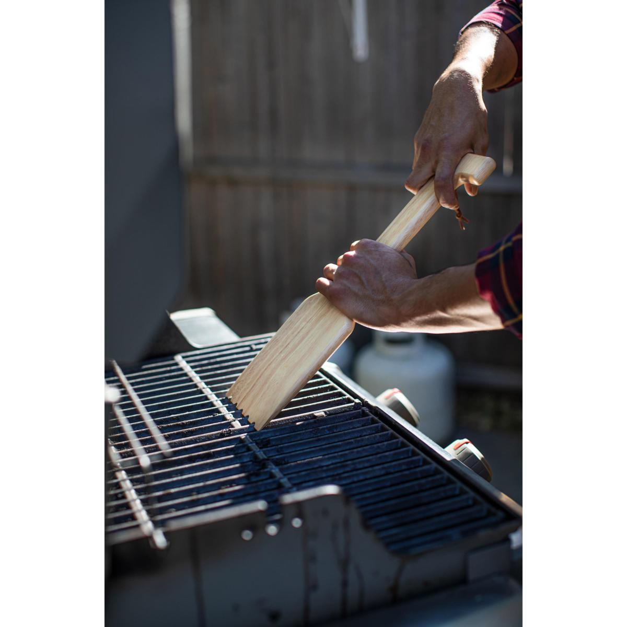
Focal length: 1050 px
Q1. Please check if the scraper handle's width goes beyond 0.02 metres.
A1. yes

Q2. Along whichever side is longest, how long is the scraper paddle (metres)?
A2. 0.40

